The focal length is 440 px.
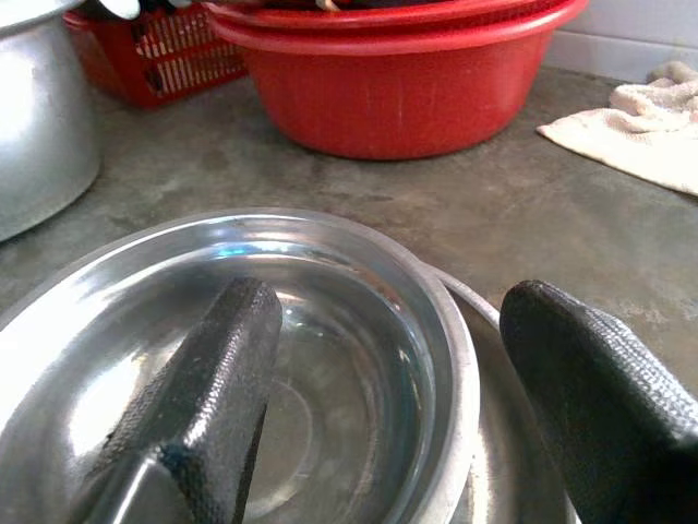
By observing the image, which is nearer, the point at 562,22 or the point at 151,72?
the point at 562,22

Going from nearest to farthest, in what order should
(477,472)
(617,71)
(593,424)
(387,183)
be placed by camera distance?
(593,424)
(477,472)
(387,183)
(617,71)

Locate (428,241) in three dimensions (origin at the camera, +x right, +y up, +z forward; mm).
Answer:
(44, 8, 251)

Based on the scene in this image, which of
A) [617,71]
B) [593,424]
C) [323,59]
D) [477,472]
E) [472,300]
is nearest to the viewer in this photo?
[593,424]

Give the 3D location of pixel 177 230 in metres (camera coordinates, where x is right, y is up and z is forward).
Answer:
(-0.071, 0.011, 0.182)

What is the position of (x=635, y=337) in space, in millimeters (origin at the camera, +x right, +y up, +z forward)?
(46, -13, 71)

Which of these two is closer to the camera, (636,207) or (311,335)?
(311,335)

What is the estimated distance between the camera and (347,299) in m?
0.179

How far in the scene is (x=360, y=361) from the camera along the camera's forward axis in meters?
0.178

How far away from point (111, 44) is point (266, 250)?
315 mm

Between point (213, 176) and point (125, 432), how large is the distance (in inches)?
11.28

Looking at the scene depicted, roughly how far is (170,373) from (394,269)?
0.110 meters

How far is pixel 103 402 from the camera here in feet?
0.528

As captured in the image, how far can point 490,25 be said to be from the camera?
24.5cm

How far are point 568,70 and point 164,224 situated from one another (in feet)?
1.353

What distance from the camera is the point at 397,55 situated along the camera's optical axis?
24.4 centimetres

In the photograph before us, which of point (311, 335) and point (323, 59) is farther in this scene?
point (323, 59)

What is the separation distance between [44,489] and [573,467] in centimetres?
14.9

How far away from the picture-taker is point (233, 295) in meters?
0.087

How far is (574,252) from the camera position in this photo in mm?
236

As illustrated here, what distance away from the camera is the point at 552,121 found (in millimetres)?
351

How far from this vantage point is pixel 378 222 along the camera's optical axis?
0.881ft

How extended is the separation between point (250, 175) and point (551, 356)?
273mm
